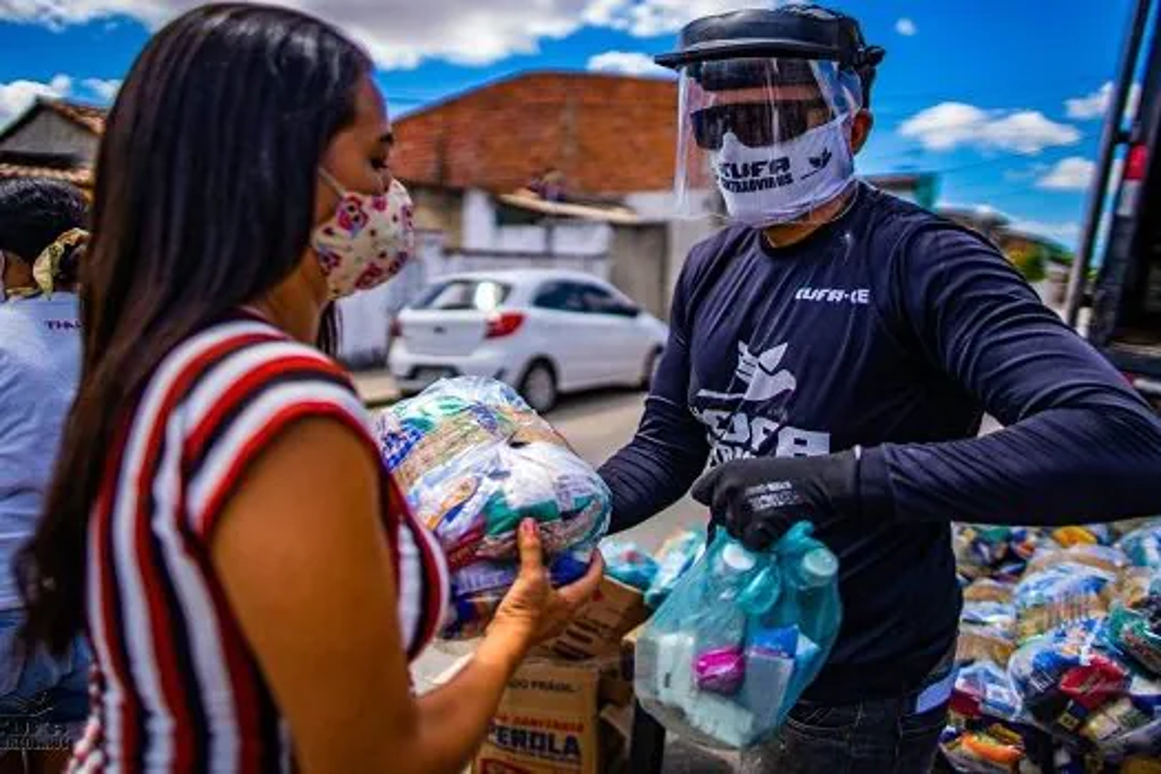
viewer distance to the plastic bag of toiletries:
1.41m
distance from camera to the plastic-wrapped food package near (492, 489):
1.33m
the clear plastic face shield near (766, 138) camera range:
1.62m
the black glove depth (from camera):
1.37m
